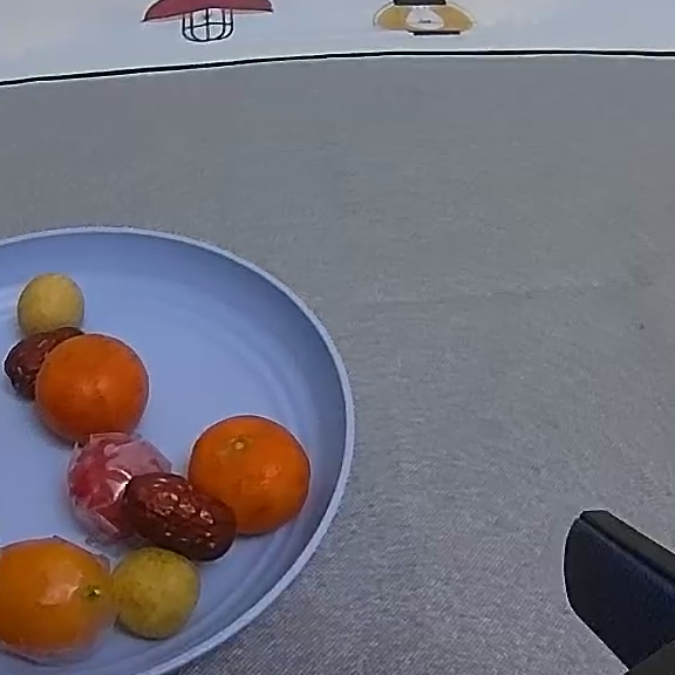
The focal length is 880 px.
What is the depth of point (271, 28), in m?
0.531
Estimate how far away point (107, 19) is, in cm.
54.0
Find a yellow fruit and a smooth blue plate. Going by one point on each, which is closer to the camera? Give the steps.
Yellow fruit: at (156, 587), depth: about 23.1 cm
Smooth blue plate: at (227, 343), depth: about 32.7 cm
Comparison: 23.1 < 32.7
Closer: yellow fruit
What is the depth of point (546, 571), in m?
0.258
